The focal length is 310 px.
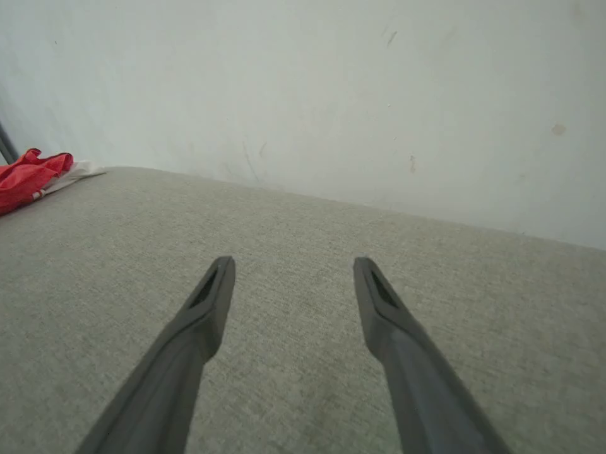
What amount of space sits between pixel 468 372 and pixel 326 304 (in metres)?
0.07

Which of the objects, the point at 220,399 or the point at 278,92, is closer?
the point at 220,399

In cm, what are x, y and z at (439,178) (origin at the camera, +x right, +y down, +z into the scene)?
(14.9, -5.4, 34.4)

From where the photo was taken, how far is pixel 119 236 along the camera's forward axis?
0.25 metres

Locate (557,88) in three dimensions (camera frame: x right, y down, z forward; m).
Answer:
(0.206, -0.112, 0.249)

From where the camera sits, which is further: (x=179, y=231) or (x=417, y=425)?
(x=179, y=231)

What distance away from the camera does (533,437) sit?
0.326ft

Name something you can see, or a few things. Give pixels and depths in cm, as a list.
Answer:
- wall [336, 94]: 36.1 cm

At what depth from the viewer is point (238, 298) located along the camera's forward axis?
6.64 inches

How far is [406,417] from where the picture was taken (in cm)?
6.7

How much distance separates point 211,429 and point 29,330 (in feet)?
0.41

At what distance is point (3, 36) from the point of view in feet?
2.55

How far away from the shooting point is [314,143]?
41.4 centimetres

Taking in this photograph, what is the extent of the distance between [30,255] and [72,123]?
765 mm

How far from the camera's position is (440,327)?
142 mm

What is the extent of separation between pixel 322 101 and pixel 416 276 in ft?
0.89

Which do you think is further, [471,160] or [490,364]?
[471,160]

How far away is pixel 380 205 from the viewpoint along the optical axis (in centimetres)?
40.4
